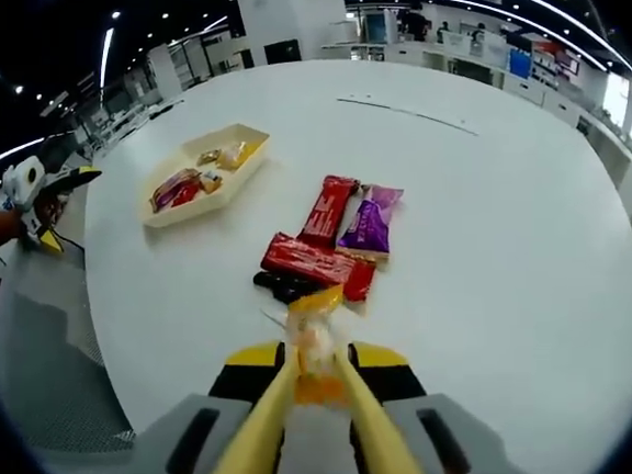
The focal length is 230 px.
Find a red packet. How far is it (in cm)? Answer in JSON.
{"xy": [317, 264], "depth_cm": 16.7}
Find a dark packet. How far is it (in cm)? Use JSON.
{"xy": [284, 288], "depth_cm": 16.5}
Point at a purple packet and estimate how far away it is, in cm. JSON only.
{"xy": [369, 221], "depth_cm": 18.4}
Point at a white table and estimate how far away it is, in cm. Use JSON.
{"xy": [498, 251], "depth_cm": 16.2}
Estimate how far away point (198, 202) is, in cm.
22.1
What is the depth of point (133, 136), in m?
0.738
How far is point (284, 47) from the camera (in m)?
1.975
